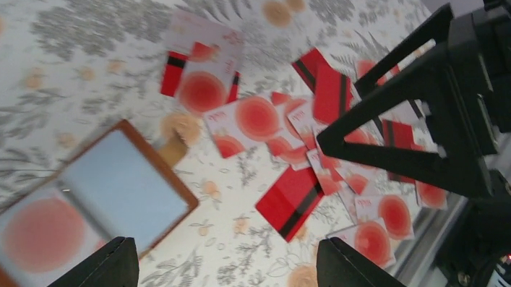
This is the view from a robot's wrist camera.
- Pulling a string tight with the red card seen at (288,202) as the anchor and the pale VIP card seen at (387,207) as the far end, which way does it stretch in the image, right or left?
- Right.
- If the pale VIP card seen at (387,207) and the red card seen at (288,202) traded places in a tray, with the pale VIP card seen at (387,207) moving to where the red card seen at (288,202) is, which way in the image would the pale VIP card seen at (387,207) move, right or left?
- Left.
